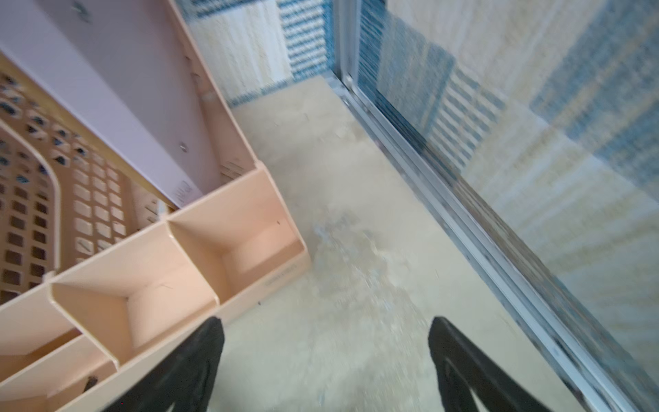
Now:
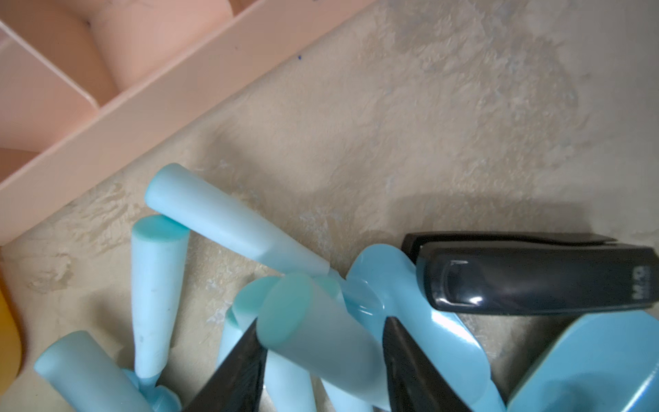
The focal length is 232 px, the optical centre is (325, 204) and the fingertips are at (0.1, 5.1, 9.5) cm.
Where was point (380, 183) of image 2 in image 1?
[315, 398]
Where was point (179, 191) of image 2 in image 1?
out of view
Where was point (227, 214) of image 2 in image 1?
out of view
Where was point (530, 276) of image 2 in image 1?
out of view
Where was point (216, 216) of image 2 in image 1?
out of view
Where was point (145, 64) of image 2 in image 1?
[157, 326]
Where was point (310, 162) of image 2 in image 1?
[265, 383]
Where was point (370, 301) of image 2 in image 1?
out of view
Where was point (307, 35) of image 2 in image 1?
[264, 294]
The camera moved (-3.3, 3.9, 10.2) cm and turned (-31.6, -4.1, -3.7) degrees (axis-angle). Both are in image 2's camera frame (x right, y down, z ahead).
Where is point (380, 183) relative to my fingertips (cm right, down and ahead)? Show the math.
Match in image 1: (315, 398)
Lens distortion: small
With the camera's turn undone = (315, 398) rotated by (31.6, 4.1, 3.7) degrees = (326, 237)
Parallax in x = 326 - 380 = -54 px
Pixels from centre = 326 - 325 = 1 px
Depth = (focal length · move right - pixels from centre · move ahead) / parallax = (232 · (-3.3) - 1 · 10.2) / (-54) = (-765.6 - 10.2) / (-54) = -775.8 / (-54) = 14.4 cm
Right of the camera = (x - centre x) · depth / focal length = (380 - 325) · 14.4 / 232 = 3.4 cm
Down from the camera = (y - centre y) · depth / focal length = (183 - 204) · 14.4 / 232 = -1.3 cm
Offset = (right, down, depth) - fingertips = (3.4, -1.3, 14.4) - (0.1, 5.1, 9.5) = (3.3, -6.4, 4.9) cm
Between the fingers? no
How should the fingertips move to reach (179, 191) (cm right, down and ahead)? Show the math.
Match in image 1: out of view, so can't triangulate
Depth by eye ≈ 11.6 cm
Right of the camera = (x - centre x) · depth / focal length = (179 - 325) · 11.6 / 232 = -7.3 cm
Down from the camera = (y - centre y) · depth / focal length = (191 - 204) · 11.6 / 232 = -0.6 cm
Offset = (right, down, depth) - fingertips = (-7.3, -0.6, 11.6) - (0.1, 5.1, 9.5) = (-7.4, -5.7, 2.1) cm
Between the fingers? no
